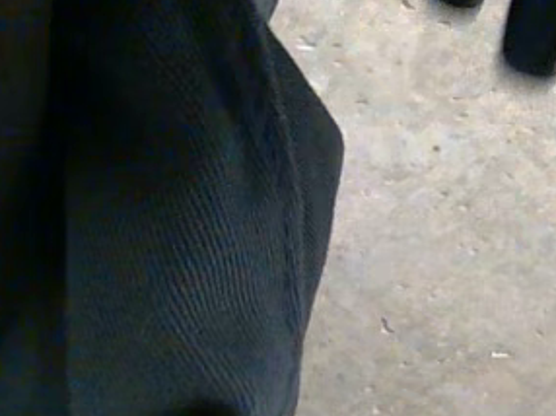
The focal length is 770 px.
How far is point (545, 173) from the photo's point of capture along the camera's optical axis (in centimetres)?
58.9

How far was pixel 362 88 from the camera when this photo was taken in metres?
0.552

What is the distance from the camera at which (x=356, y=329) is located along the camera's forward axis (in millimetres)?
666

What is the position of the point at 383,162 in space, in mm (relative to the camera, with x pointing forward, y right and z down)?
(582, 81, -34)

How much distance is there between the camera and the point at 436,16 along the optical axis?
526 millimetres

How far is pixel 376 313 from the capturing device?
65.7 cm

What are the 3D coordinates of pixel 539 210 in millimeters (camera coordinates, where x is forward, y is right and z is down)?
(607, 211, 2)

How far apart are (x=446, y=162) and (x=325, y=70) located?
119 millimetres

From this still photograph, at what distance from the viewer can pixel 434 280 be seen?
0.639 metres

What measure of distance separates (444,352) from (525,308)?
8.3cm

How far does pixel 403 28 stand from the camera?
53.0 cm

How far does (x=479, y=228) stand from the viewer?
614 millimetres

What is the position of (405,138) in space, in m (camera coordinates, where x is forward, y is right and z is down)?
(0.572, 0.096, -0.051)

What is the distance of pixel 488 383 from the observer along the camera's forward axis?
0.703 m
